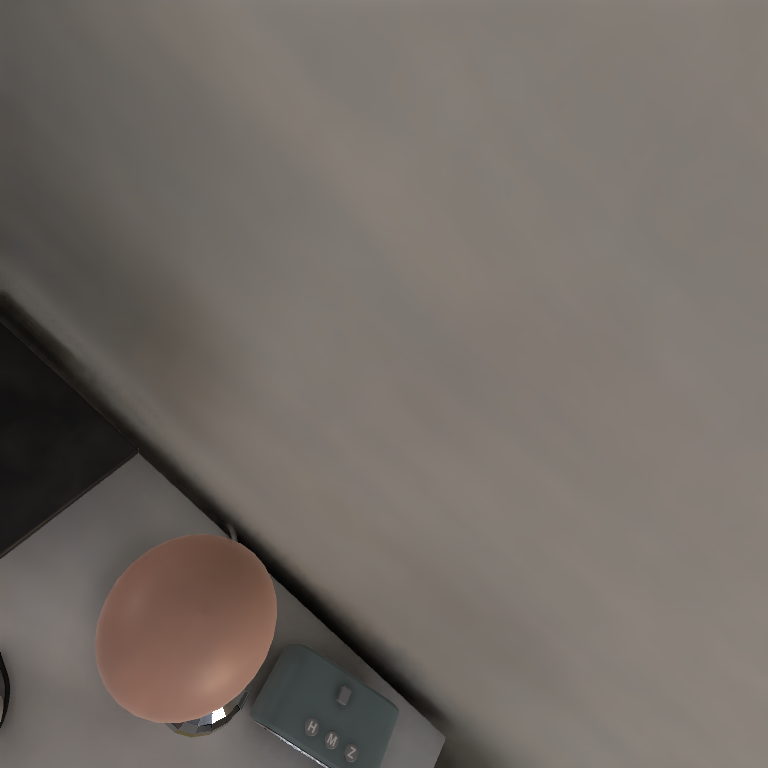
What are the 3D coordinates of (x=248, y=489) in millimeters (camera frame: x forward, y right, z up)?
(455, -135, -105)

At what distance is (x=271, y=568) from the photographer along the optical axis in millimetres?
576

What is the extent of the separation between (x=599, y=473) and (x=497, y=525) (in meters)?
0.082

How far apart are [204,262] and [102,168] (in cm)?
8.2

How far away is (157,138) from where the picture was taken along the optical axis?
23.0 cm

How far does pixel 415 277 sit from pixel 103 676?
0.227 metres

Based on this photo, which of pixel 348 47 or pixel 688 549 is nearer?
pixel 348 47

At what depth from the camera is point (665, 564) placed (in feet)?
0.696

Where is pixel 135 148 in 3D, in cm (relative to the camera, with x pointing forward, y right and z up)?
(24.4, -13.3, 12.6)

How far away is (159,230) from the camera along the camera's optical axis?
276 millimetres

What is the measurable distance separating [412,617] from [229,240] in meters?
0.354

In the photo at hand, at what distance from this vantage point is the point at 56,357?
548 millimetres

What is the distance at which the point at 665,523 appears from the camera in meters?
0.198

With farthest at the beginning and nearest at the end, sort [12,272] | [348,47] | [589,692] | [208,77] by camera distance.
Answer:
1. [12,272]
2. [589,692]
3. [208,77]
4. [348,47]

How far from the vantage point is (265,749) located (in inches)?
17.91

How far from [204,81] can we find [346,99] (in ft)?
0.242

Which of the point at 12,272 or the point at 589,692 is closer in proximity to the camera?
the point at 589,692

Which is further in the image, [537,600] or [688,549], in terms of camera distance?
[537,600]

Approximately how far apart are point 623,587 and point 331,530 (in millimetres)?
238

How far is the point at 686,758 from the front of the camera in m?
0.302

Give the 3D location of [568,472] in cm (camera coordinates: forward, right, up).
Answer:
(21.2, 8.5, -4.1)

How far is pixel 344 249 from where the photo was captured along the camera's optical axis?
0.677ft

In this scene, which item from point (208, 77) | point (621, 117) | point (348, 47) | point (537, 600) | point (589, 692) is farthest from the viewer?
point (589, 692)
